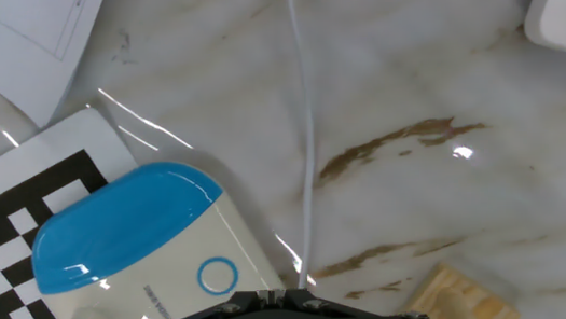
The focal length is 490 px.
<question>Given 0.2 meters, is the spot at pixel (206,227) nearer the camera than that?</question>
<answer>No</answer>
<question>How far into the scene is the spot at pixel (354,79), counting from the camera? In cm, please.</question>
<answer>31.7 centimeters</answer>
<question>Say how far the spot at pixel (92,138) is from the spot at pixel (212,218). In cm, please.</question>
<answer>10.4 centimeters</answer>
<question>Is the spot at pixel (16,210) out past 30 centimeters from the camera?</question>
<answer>Yes</answer>
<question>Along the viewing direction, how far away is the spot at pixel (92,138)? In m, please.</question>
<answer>0.342 meters</answer>
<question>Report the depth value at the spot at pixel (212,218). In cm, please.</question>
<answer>32.6 centimeters</answer>
